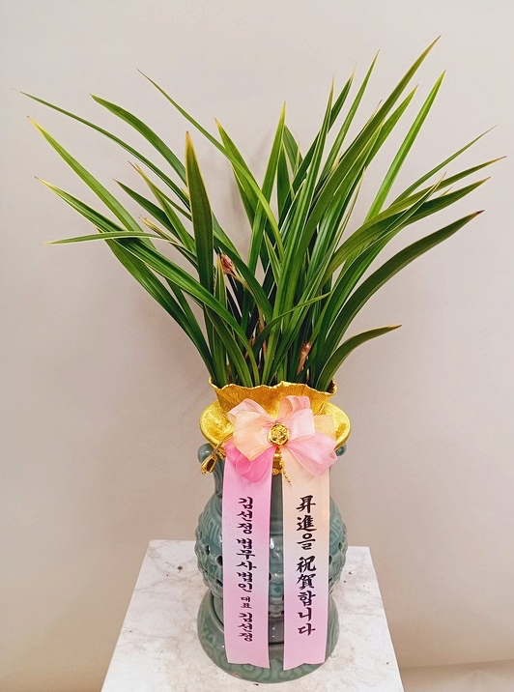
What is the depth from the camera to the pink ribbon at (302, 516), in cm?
49.3
